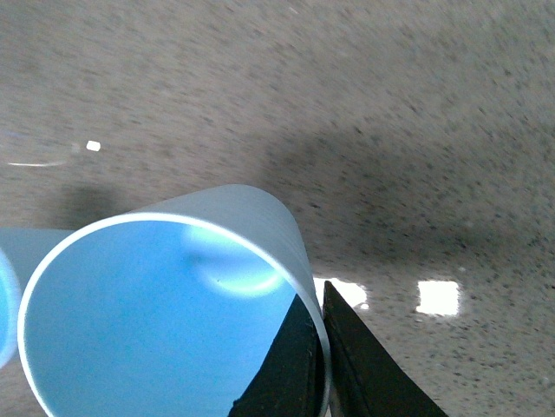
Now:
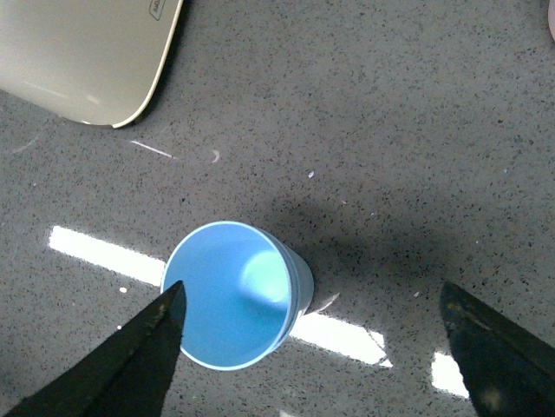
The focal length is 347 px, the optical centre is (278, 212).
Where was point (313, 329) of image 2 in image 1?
hidden
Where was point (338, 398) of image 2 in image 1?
hidden
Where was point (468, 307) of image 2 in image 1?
on the gripper
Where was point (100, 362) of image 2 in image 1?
on the gripper
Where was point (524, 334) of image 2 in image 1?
on the gripper
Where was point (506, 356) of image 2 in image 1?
on the gripper
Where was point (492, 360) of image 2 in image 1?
on the gripper
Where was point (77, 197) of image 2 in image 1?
out of view
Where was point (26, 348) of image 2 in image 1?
out of view
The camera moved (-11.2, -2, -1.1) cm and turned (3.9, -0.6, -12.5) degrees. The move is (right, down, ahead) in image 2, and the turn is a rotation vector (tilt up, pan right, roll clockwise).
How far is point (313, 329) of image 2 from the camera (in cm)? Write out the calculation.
Same point in image 1: hidden, so can't triangulate
Depth ≈ 25.8 cm
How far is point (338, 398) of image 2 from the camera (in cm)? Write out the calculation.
Same point in image 1: hidden, so can't triangulate
Depth ≈ 24.6 cm
